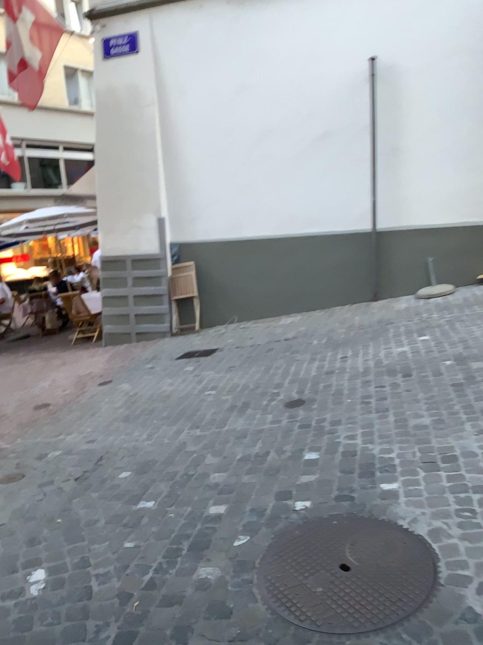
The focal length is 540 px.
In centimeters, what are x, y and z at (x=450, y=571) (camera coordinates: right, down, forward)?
(78, 95, 200)

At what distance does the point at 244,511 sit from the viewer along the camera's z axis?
264 cm

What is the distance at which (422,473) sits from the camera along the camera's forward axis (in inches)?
106

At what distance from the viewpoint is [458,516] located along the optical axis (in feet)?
7.54

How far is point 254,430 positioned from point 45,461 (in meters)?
1.48

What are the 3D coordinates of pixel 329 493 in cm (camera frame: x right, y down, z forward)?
(44, 88, 265)

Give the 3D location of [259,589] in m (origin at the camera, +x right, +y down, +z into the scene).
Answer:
(0.07, 1.05, 2.06)

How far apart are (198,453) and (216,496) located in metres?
0.62

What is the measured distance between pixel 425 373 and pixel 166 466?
2.03 meters

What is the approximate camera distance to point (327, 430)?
341 centimetres

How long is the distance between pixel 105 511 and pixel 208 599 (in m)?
0.99

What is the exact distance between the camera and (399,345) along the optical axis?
4.80 meters

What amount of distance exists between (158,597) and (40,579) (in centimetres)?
56

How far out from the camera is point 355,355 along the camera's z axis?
482cm

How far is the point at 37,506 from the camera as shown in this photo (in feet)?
9.87

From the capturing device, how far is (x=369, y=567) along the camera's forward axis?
2.09m

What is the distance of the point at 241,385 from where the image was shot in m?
4.67
